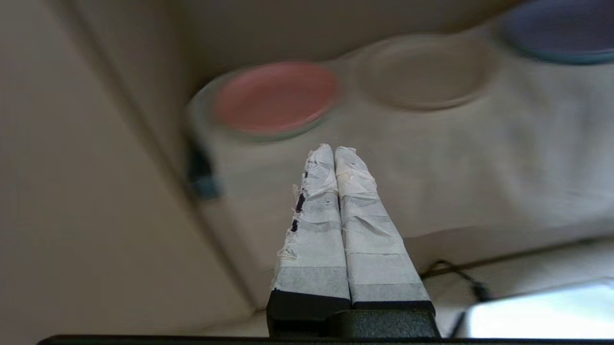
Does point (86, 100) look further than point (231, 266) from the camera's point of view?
No

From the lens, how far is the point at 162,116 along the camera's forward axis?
0.406m

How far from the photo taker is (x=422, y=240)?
61.0 centimetres

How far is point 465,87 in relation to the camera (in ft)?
1.567

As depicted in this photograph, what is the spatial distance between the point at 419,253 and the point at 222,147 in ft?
1.477

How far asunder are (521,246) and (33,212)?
893 millimetres

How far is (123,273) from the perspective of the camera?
0.506 meters

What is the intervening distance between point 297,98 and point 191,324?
1.725 ft

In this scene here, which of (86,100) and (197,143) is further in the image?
(197,143)

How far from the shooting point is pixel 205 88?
0.565 meters

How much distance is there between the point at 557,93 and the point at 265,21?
0.518m

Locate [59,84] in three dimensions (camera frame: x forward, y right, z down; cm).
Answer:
(28.6, -23.0, -8.6)

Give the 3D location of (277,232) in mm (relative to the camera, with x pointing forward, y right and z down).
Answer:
(505, -49, 91)

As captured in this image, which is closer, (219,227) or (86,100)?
(86,100)

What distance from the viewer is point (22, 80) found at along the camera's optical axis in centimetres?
28.0

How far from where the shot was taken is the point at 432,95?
48.0cm

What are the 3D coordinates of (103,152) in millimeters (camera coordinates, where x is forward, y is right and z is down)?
(344, -226, -26)

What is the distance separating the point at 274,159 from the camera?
442mm

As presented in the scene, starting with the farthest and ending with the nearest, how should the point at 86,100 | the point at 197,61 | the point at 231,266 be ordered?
1. the point at 197,61
2. the point at 231,266
3. the point at 86,100

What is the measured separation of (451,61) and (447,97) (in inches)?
4.11

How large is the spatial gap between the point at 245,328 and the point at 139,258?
1.211 ft

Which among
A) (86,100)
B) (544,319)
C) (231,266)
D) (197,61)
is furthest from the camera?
(197,61)

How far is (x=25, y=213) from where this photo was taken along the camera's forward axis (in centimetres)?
39.1
